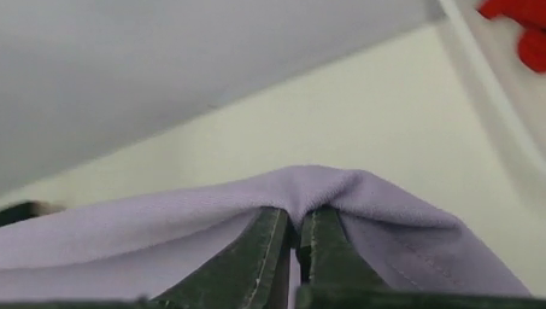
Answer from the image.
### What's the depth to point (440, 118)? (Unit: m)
Maybe 0.588 m.

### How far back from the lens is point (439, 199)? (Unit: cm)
Depth: 54.0 cm.

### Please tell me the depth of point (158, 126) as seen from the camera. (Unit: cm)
Point (158, 126) sits about 81.6 cm away.

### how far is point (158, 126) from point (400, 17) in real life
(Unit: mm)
398 mm or so.

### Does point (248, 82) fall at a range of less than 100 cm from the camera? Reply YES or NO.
YES

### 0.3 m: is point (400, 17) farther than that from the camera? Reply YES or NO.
YES

